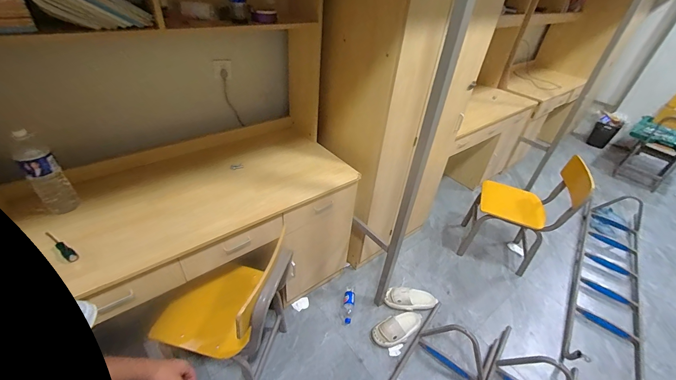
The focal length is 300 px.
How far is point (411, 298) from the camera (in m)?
1.624
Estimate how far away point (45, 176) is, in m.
0.922
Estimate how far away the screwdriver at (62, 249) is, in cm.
91.8
